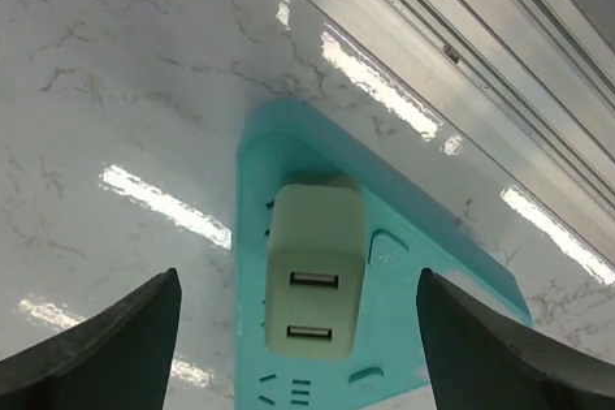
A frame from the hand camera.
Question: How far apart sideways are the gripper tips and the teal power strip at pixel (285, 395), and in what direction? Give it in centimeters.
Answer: Left: 0.6 cm.

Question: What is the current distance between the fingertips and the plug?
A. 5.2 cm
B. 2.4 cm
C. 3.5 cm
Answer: B

